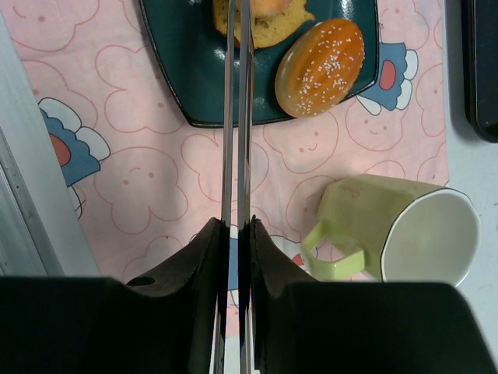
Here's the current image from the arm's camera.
- Before I do anything, I need to know how wide the round bread roll at pixel (319, 70) is. Report lengths in cm. Number only.
= 5.3
- Before I go further, how long is the round bread roll at pixel (319, 70) in cm? Number only.
= 7.8
- need distance the round bread roll at pixel (319, 70) to the bread slice at pixel (272, 30)
Report lengths in cm. Number only.
= 4.6
